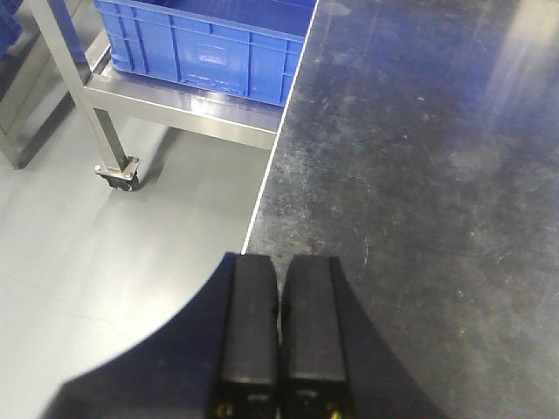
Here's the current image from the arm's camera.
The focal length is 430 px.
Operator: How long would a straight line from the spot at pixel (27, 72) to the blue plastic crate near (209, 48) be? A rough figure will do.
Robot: Approximately 64 centimetres.
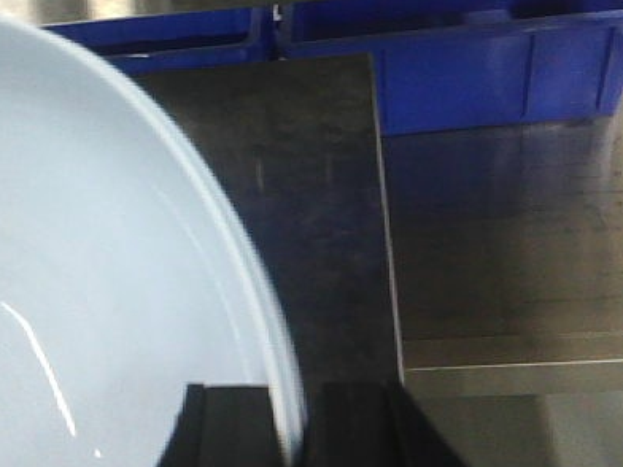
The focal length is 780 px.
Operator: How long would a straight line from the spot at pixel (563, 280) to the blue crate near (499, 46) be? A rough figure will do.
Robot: Approximately 32 centimetres.
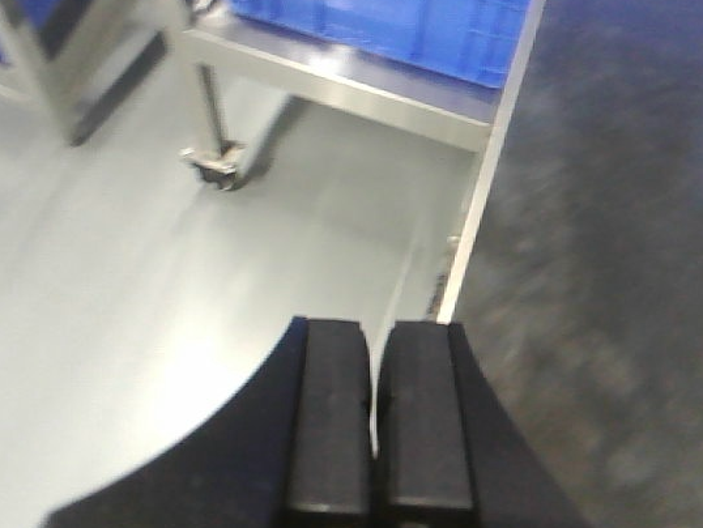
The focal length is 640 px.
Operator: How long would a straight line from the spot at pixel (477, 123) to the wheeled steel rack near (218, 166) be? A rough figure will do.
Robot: Approximately 50 centimetres.
